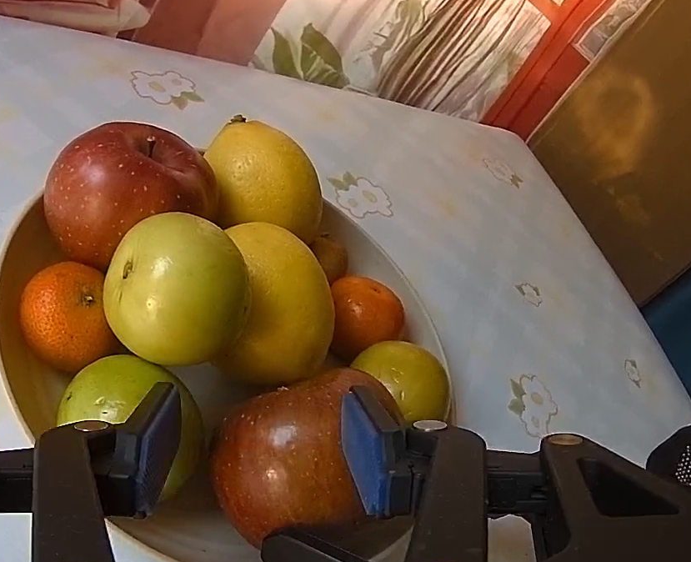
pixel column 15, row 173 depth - 240 millimetres
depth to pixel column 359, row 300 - 259 millimetres
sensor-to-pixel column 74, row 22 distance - 411 millimetres
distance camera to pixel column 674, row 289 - 796 millimetres
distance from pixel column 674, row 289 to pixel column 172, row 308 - 814 millimetres
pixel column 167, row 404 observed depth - 119 millimetres
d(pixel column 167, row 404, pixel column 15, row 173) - 176 millimetres
